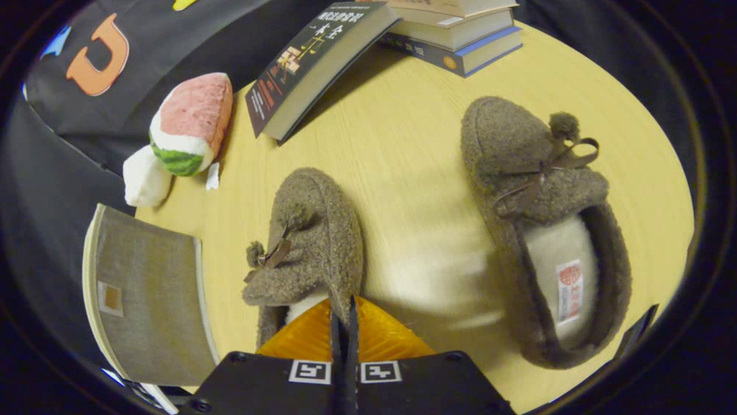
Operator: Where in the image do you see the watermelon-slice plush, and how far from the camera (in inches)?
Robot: (x=189, y=123), 10.8 inches
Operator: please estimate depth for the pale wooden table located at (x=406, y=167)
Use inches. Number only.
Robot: 8.8
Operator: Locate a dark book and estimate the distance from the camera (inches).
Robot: (x=310, y=65), 9.5 inches
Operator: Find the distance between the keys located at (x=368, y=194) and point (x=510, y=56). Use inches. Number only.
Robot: not in the image
